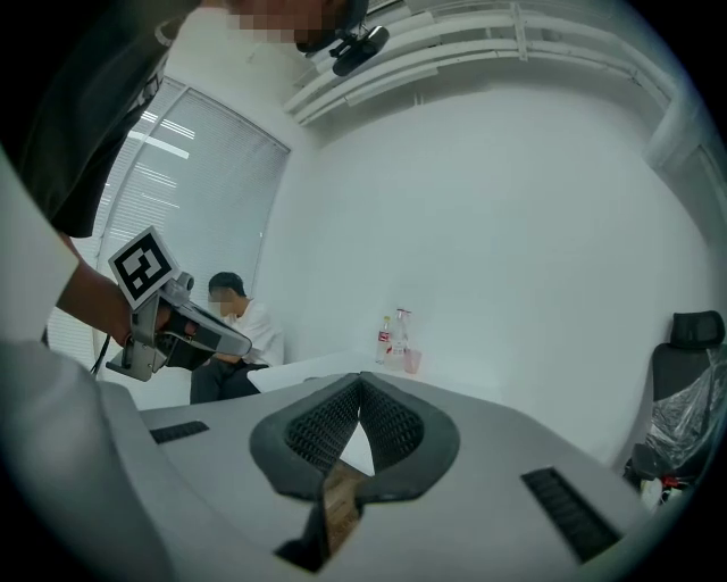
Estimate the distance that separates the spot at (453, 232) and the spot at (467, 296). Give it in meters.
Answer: 0.316 m
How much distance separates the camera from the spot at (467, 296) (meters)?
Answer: 0.694 m
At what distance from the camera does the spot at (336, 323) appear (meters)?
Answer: 1.058 m
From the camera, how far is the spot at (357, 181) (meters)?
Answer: 1.150 m
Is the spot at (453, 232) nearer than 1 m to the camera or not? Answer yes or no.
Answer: yes
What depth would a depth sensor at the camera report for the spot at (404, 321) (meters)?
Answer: 0.819 m
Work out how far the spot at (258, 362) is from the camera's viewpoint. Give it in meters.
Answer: 0.903 m
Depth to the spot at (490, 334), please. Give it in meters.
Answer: 0.619 m
